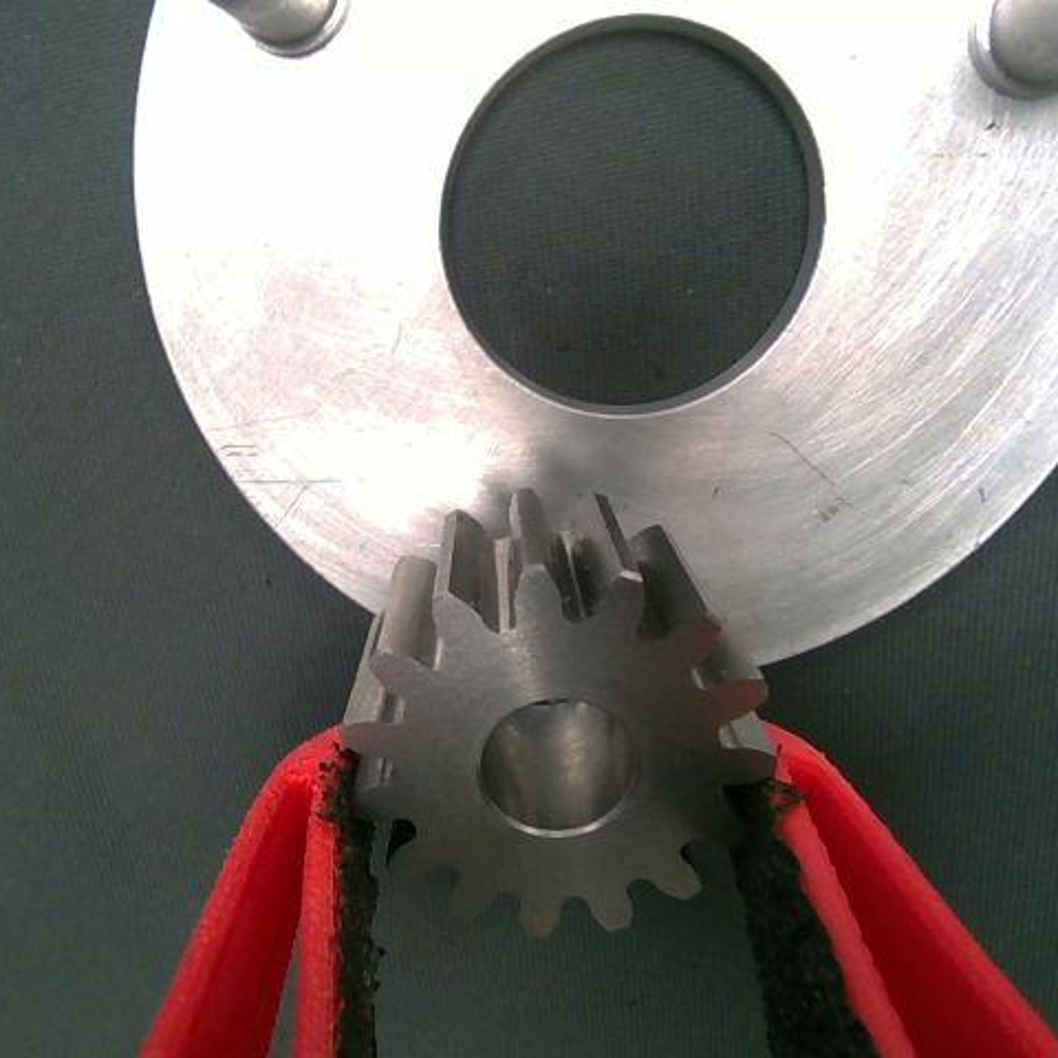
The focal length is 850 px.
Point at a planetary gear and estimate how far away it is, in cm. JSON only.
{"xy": [556, 737], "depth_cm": 9.1}
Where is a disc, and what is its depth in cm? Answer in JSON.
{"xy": [309, 333], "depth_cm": 12.3}
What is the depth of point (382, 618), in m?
0.091
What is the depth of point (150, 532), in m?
0.139
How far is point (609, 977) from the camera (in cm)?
16.4
